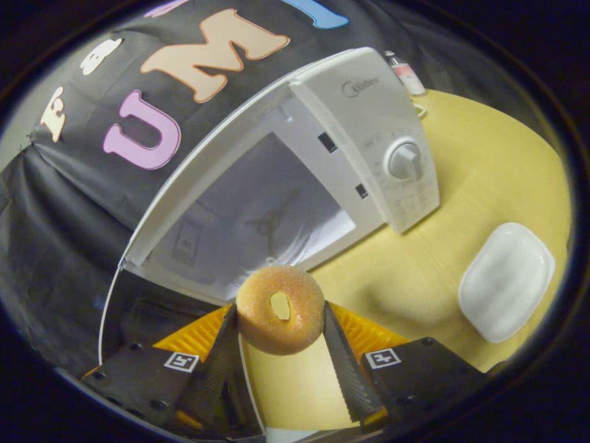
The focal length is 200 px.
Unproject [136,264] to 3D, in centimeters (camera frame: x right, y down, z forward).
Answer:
(-23.0, 7.1, 21.0)

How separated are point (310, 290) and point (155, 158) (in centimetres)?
68.8

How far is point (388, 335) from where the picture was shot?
8.4 centimetres

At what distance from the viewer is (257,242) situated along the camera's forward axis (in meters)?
0.351

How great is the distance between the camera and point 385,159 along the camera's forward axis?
0.153 m

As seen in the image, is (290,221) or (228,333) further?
(290,221)

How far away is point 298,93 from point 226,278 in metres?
0.342

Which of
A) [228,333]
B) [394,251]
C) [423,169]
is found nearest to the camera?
[228,333]

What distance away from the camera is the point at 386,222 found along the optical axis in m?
0.280

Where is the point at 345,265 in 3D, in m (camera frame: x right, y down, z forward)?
(0.078, 0.075, 0.285)

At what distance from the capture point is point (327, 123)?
5.39 inches

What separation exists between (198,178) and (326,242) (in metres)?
0.190

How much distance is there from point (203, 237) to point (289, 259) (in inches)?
8.34

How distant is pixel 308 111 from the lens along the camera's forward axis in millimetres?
136

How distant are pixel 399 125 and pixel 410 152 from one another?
2.9 centimetres

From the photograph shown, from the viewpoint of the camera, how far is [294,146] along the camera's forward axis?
15.9 centimetres

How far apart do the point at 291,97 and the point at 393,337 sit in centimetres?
19.5

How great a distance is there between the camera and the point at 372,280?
0.244 meters

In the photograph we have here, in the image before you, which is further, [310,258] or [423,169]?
[310,258]

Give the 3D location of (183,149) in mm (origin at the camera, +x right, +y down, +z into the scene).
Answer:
(-354, -268, 523)

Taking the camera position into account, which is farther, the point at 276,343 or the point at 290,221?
the point at 290,221

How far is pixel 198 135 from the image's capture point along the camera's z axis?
1.640 feet

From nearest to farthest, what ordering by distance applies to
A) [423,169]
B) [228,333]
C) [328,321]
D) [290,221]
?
[228,333]
[328,321]
[423,169]
[290,221]
